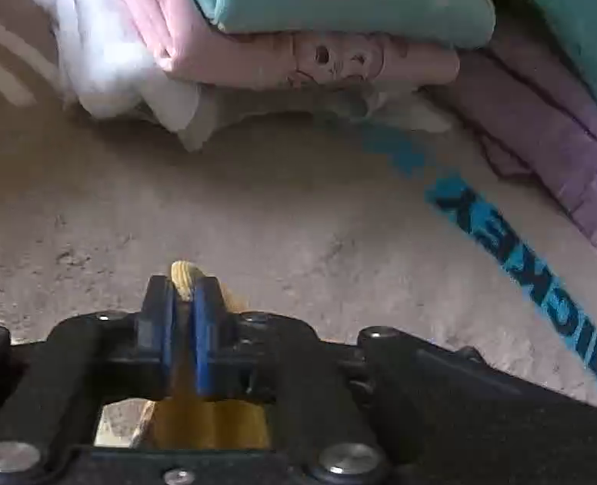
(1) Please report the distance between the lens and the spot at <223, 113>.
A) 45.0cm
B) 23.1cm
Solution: B
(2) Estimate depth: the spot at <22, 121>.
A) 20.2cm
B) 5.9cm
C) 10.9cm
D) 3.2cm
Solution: A
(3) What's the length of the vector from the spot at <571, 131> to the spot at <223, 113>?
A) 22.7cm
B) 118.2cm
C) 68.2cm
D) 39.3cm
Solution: A
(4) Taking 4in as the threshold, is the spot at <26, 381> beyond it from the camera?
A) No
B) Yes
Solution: A
